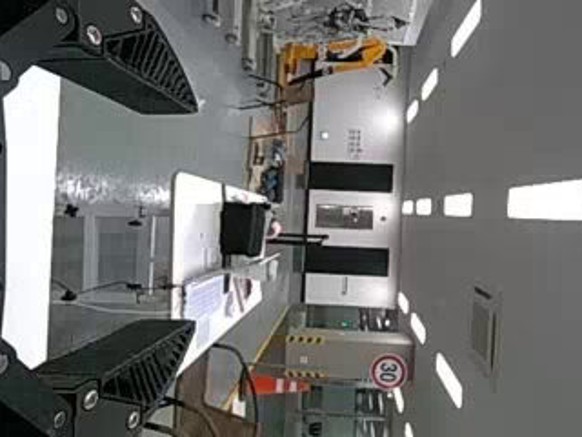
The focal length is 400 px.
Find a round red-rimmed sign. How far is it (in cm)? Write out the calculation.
Pixel: (388, 372)
Endpoints: (371, 371), (406, 371)
Apparent size = 406 - 371 = 35 px
Physical size ≈ 45.6 cm
Depth = focal length × physical size / apparent size = 400 × 45.6 / 35 = 521.1 cm
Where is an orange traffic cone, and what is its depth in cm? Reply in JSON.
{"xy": [277, 385], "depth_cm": 470.7}
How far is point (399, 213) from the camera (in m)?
9.239
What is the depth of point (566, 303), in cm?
269.3
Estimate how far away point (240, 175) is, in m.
4.193
